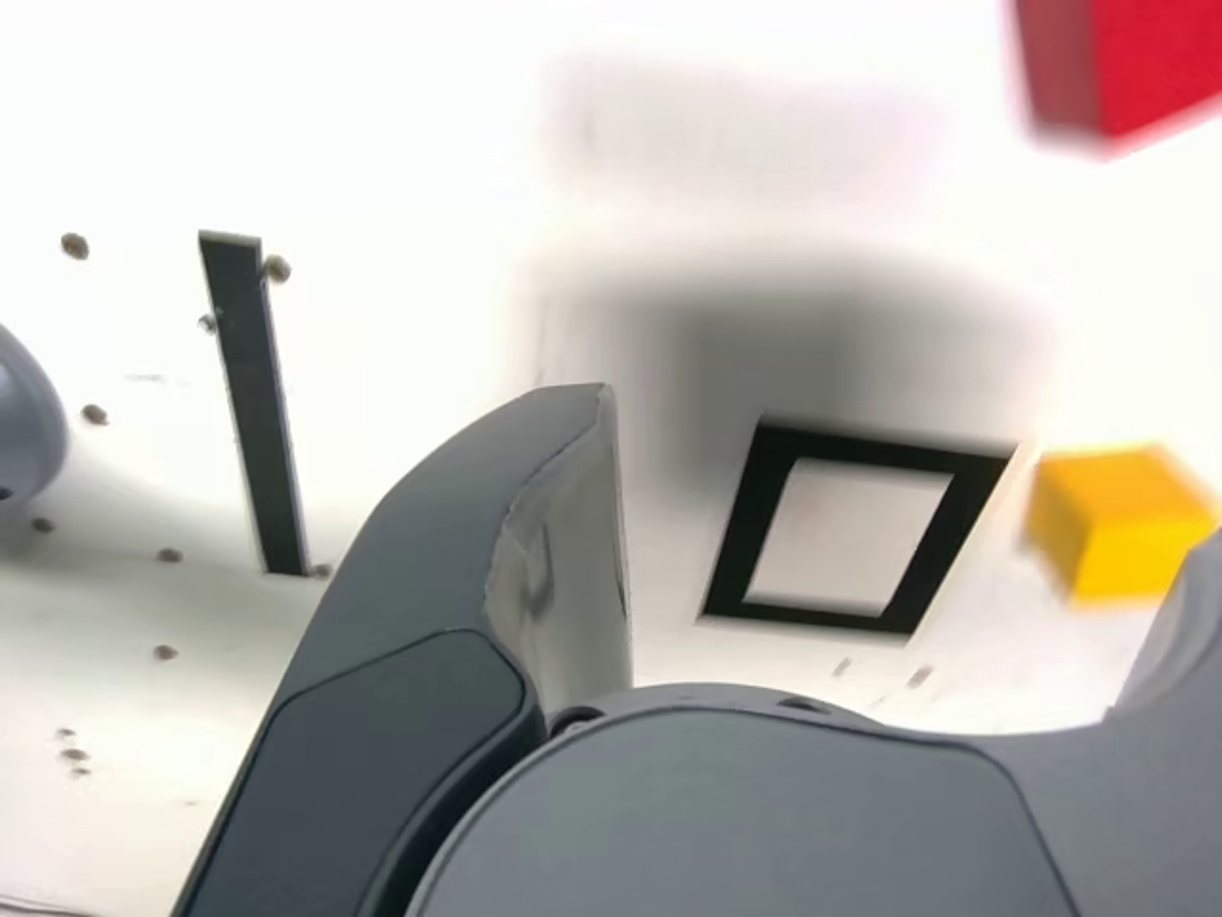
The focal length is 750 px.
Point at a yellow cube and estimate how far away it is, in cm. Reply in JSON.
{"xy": [1117, 522], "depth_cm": 24.5}
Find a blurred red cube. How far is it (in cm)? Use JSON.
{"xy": [1127, 58], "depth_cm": 16.8}
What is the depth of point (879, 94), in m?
0.206
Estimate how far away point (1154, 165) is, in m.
0.215
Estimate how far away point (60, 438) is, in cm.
27.8
